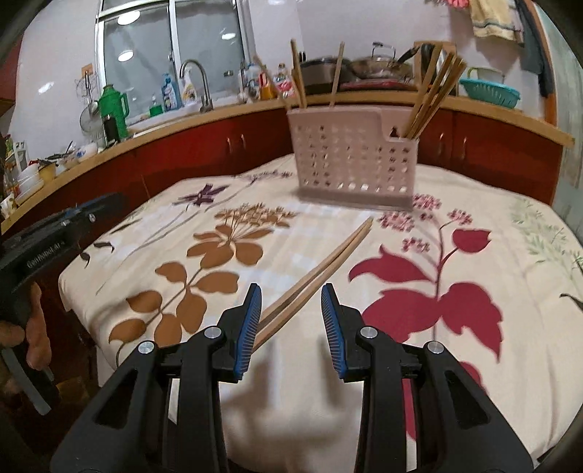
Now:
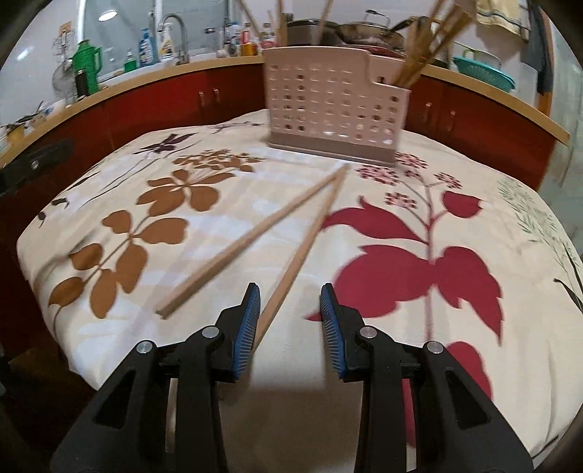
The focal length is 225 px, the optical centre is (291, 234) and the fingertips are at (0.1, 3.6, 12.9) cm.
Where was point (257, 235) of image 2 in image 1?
[298, 287]
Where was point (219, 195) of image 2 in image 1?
[262, 250]
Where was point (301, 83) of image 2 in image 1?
[323, 142]
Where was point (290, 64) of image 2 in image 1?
[312, 126]
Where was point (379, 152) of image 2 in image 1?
[397, 200]
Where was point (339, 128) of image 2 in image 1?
[360, 181]
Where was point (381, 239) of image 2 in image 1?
[397, 284]
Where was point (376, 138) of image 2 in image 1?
[393, 187]
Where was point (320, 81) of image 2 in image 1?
[339, 140]
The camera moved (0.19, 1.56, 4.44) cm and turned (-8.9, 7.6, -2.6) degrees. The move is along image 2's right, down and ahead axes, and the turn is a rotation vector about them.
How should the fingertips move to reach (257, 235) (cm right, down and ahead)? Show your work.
In image 1: (298, 287)
Lens distortion: small
Without the rotation = (298, 287) rotated by (8.9, -7.6, 2.6) degrees = (267, 251)
Shift in y = 251 − 235 = 16 px
Pixels from centre = 251 − 234 = 17 px
Depth = (focal length × move down − pixels from centre × move ahead) ÷ shift = (225 × 1.56 − 17 × 4.44) ÷ 16 = (351 − 75.48) ÷ 16 = 275.52 ÷ 16 = 17.2 cm
Right of the camera = (x − centre x) × depth ÷ focal length = (257 − 291) × 17.2 ÷ 225 = -2.6 cm
Down from the camera = (y − centre y) × depth ÷ focal length = (235 − 234) × 17.2 ÷ 225 = 0.1 cm
From the fingertips = (right, down, depth) − fingertips = (-2.6, 0.1, 17.2) − (0.1, 3.6, 12.9) = (-2.7, -3.5, 4.3) cm
Between the fingers? no
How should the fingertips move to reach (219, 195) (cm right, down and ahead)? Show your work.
In image 1: (262, 250)
Lens distortion: too large to triangulate
Estimated depth ≈ 21.6 cm
Right of the camera ≈ -7.2 cm
Down from the camera ≈ -4.0 cm
From the fingertips = (right, down, depth) − fingertips = (-7.2, -4.0, 21.6) − (0.1, 3.6, 12.9) = (-7.3, -7.6, 8.7) cm
Between the fingers? no
